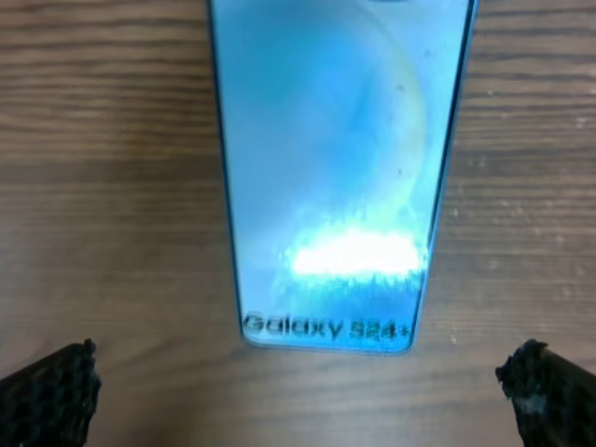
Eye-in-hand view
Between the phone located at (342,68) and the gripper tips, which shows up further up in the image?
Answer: the phone located at (342,68)
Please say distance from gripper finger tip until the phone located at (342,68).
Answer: 0.085 meters
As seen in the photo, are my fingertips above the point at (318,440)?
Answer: yes
